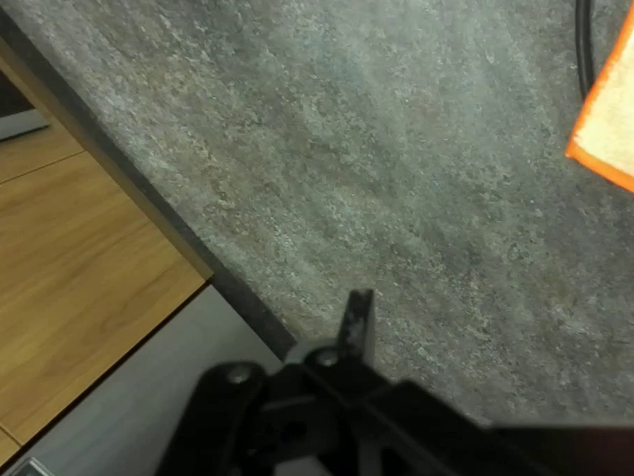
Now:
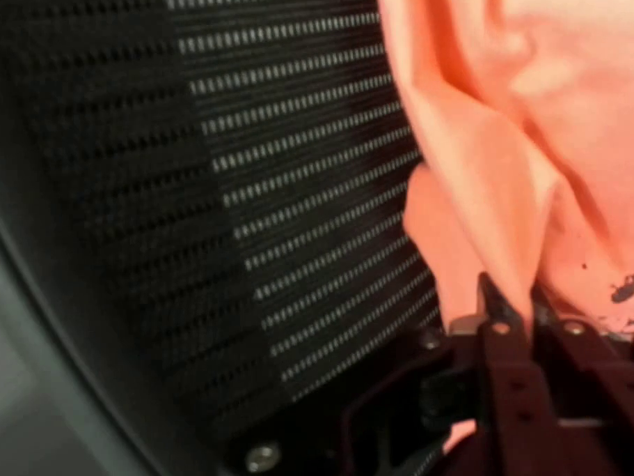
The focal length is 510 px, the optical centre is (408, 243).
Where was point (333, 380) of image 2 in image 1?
on the gripper
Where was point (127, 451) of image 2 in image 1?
out of view
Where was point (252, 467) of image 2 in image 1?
on the gripper
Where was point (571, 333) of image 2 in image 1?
on the gripper
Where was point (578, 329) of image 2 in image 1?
on the gripper
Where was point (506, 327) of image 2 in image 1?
on the gripper
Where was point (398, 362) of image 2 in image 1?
on the gripper
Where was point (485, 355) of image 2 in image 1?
on the gripper
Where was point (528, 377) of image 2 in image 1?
on the gripper
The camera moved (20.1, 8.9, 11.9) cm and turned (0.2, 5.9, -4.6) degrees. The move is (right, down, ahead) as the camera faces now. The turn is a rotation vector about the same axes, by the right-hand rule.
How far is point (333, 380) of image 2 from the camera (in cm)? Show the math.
Match in image 1: it moves with the camera, so can't triangulate
Depth by eye ≈ 10.6 cm
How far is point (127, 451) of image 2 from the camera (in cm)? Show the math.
Match in image 1: out of view, so can't triangulate
Depth by eye ≈ 12.9 cm
